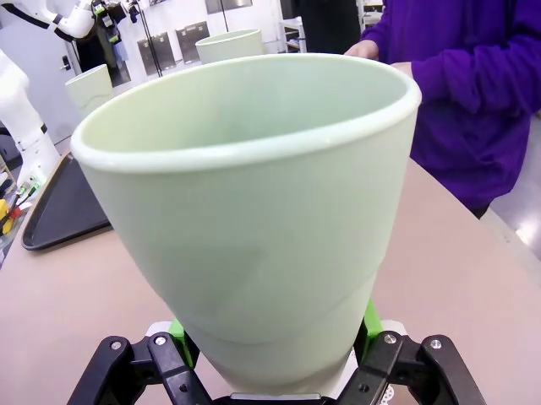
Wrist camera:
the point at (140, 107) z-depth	9.1 centimeters.
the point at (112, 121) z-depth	8.0 centimeters.
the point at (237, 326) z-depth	7.3 centimeters.
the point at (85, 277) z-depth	28.5 centimeters.
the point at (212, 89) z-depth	10.6 centimeters.
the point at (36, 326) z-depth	23.8 centimeters.
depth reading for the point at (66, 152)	57.5 centimeters.
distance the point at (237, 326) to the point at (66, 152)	70.1 centimeters.
